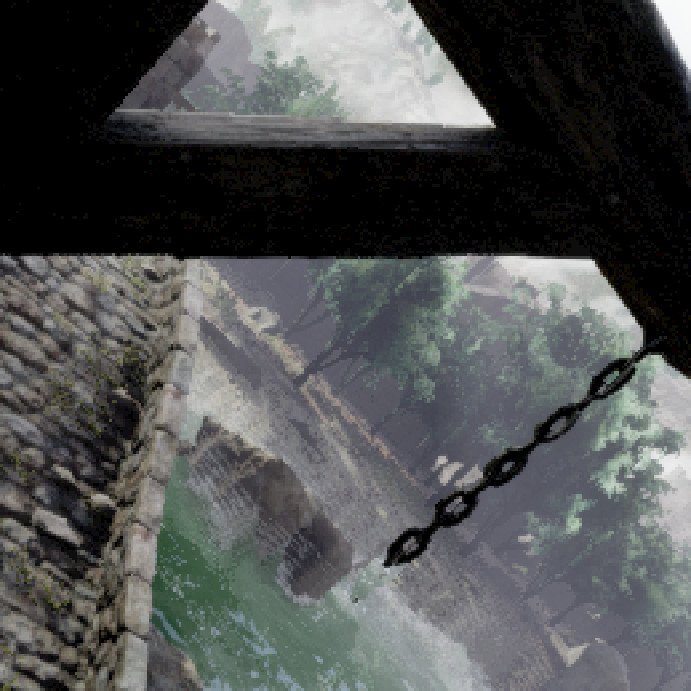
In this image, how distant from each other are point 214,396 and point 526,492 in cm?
2047

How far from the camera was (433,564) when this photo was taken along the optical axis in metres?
38.2

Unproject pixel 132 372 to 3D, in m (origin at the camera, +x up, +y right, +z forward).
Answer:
(-0.38, -2.95, 11.35)

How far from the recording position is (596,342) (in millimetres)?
44796

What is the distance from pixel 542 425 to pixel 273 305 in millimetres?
47365

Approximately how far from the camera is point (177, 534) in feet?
63.0

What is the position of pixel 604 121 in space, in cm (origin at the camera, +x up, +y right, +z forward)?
(30, 34, 134)

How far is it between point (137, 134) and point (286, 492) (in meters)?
21.0

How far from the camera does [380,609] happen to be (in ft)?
96.9

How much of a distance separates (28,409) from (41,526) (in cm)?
148

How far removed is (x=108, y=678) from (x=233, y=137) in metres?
8.03

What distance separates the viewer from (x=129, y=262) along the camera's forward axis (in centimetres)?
1291

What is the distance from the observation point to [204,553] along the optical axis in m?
19.8

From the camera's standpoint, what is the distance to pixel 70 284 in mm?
11195

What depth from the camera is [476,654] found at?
36.0 m

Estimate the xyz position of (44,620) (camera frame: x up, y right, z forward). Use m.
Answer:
(-2.88, -3.14, 8.24)

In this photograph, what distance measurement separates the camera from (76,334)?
10.8 metres
